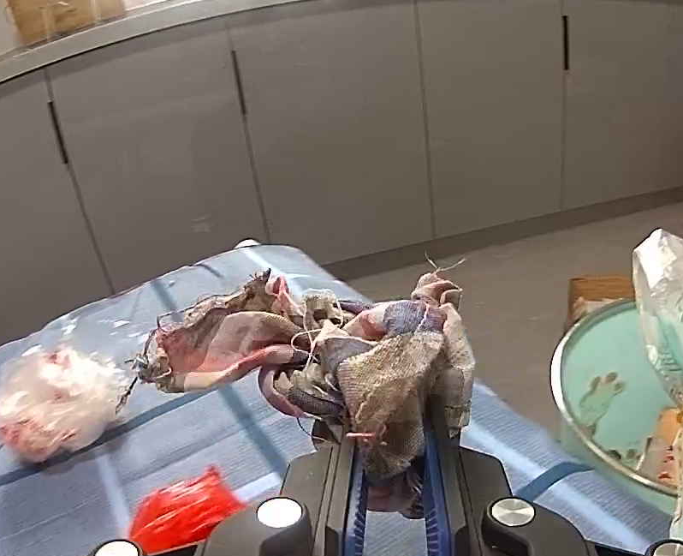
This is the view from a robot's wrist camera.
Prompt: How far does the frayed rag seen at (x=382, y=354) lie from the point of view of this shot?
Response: Maybe 0.10 m.

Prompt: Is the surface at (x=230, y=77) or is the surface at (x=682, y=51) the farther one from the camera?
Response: The surface at (x=682, y=51) is deeper.

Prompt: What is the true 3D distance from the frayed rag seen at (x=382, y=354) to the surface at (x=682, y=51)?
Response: They're about 1.68 m apart.

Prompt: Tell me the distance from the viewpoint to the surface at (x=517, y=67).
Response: 1.19 m or so.

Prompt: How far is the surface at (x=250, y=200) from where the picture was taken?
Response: Maybe 1.22 m.

